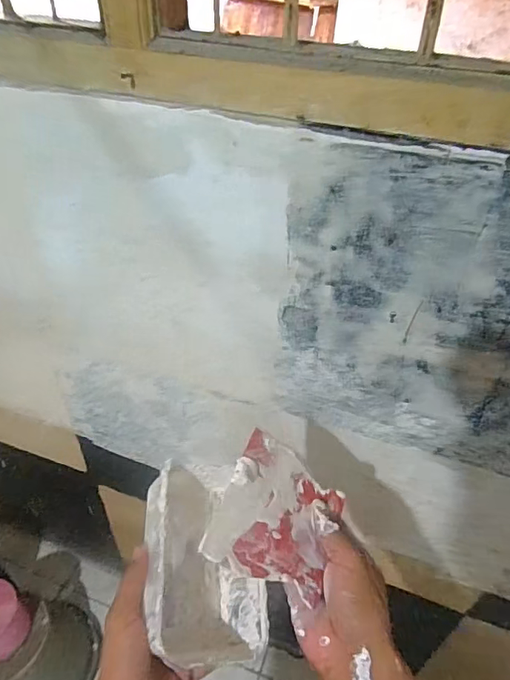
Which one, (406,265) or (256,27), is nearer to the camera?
(406,265)

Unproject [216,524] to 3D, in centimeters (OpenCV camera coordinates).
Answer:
(-3.1, 14.7, 38.0)

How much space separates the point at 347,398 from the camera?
2.079 ft

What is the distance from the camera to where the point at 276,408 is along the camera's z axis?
70.3 centimetres

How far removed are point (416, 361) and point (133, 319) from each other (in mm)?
414

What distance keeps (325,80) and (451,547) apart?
0.71m

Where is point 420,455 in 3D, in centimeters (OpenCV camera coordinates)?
(23.0, 16.0, 66.1)

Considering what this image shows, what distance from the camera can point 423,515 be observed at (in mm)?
747

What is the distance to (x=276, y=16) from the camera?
1.44 metres

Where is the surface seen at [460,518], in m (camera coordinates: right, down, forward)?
(0.309, 0.269, 0.715)

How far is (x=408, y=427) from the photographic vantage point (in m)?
0.63

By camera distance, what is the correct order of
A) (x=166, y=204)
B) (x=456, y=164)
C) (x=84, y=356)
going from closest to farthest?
1. (x=456, y=164)
2. (x=166, y=204)
3. (x=84, y=356)

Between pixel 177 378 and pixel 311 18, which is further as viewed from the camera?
pixel 311 18

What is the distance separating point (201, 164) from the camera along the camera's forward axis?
50.5 centimetres

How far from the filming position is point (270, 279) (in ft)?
1.84

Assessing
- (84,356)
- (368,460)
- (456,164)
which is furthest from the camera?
(84,356)

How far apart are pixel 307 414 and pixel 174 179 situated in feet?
1.19

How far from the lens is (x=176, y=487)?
48.1cm

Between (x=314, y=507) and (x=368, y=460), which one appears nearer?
(x=314, y=507)

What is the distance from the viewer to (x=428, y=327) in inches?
20.57

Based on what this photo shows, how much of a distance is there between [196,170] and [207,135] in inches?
1.72

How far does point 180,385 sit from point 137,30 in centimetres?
48.1

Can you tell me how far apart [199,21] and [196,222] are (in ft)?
1.55
